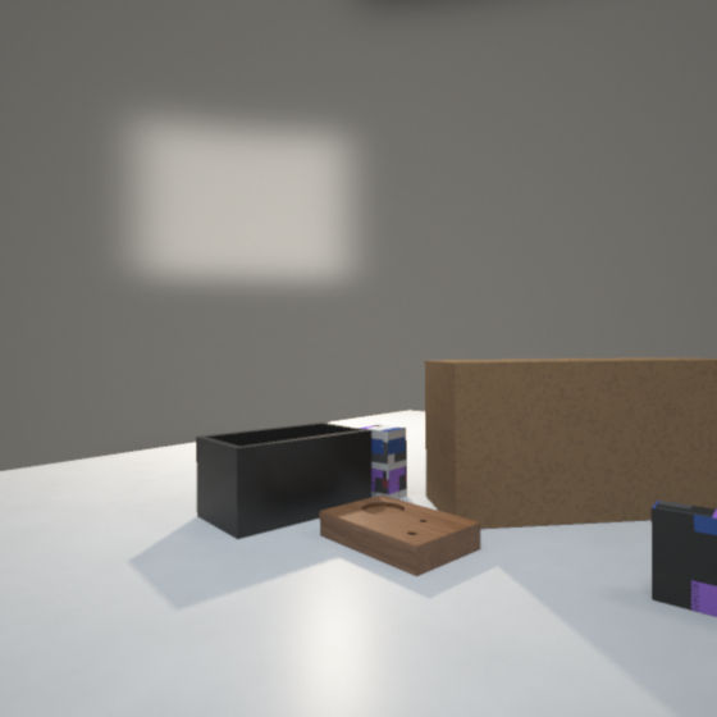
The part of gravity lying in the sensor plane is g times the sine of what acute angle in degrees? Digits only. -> 89
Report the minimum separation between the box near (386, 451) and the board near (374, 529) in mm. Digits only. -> 42
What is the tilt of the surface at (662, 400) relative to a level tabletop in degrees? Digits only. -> 90
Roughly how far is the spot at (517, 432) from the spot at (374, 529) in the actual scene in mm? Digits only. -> 145
